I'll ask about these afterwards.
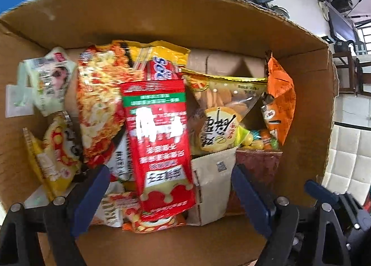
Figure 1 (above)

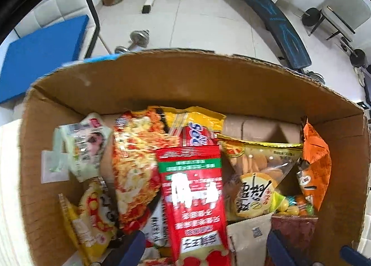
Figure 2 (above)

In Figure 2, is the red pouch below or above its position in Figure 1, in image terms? below
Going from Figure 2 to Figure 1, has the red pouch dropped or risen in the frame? risen
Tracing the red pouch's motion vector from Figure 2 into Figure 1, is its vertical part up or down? up
